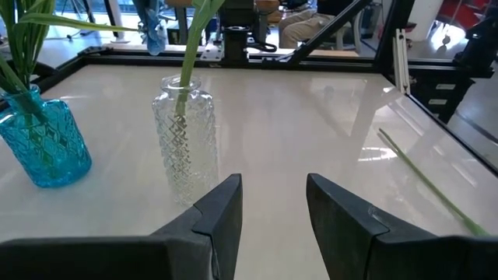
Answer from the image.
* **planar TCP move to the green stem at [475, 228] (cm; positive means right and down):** 23.0, 12.3
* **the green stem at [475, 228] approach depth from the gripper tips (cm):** 12.5
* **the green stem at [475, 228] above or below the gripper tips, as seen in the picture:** below
